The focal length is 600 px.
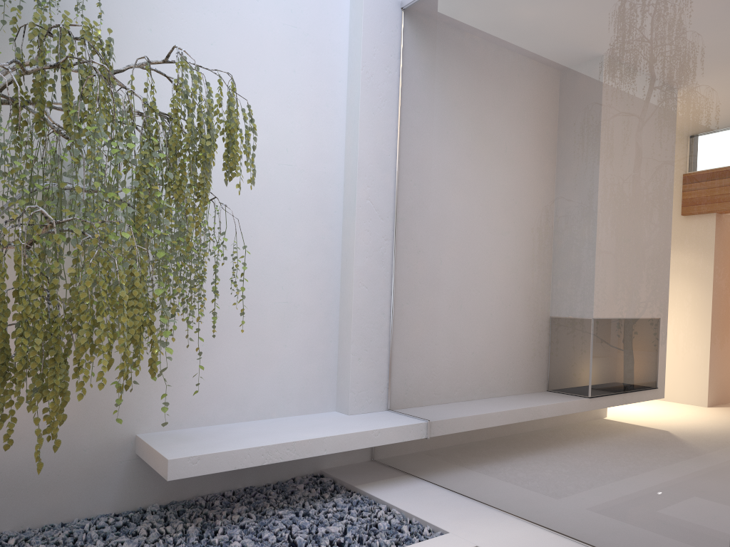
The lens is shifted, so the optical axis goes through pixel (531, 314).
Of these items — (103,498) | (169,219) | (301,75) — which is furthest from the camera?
(301,75)

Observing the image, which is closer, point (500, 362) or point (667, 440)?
point (667, 440)

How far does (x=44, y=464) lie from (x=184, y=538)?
2.82 ft

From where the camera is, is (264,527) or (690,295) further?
(264,527)

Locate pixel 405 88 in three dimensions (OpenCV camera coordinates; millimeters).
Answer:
(-907, -1540, 4092)

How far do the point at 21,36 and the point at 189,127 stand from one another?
4.51 feet

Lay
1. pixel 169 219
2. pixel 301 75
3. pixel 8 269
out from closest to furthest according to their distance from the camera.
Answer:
pixel 169 219 < pixel 8 269 < pixel 301 75

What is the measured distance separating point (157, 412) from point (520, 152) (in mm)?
2474

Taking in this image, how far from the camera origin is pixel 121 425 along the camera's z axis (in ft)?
10.7

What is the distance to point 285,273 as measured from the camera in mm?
3838

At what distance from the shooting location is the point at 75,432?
10.2 feet

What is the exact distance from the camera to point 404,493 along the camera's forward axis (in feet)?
11.8

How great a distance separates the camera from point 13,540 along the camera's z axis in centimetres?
284

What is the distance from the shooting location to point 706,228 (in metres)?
2.43

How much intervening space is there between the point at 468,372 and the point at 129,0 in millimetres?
2738

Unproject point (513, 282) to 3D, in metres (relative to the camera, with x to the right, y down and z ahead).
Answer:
(-0.11, -0.17, 3.27)

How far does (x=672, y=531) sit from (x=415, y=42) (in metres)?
3.43

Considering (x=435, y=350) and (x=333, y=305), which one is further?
(x=333, y=305)

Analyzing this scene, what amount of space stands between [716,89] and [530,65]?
46.4 inches

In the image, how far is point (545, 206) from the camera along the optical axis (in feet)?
10.2

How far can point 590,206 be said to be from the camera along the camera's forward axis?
9.45 ft

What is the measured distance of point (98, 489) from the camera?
3193mm

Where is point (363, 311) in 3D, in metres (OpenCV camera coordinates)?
(-1.14, -0.02, 4.03)
